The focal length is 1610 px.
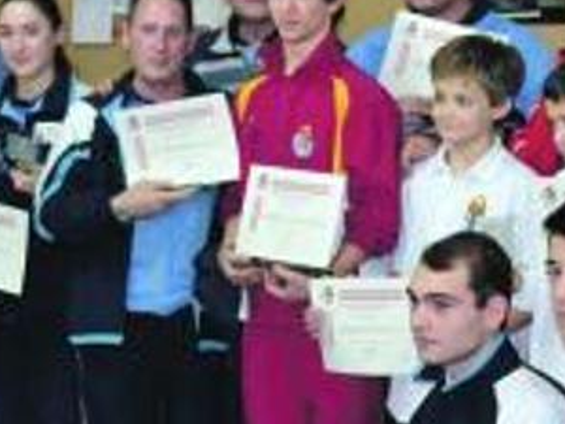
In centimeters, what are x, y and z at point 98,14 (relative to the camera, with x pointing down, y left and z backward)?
(-82, 75, -682)

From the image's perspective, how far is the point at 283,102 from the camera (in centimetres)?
380

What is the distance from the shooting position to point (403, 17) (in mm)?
3895

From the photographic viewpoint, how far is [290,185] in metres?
3.59

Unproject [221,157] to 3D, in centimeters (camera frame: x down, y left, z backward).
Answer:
(-12, 14, -373)

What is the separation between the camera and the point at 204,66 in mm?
4521

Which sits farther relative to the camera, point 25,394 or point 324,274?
point 25,394

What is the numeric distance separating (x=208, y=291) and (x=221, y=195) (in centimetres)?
25

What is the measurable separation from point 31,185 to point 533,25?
77.7 inches

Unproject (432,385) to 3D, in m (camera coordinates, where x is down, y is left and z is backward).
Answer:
(0.34, -0.29, -3.17)

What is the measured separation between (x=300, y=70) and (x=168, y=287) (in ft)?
1.99

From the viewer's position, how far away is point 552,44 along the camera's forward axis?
5.30 metres

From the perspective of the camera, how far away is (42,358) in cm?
427

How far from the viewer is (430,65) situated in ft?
12.2

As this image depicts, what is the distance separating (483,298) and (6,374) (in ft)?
5.34

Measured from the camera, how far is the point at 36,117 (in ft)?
13.7

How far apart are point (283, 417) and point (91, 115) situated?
865 mm

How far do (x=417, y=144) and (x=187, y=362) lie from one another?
757 mm

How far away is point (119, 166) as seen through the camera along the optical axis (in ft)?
12.9
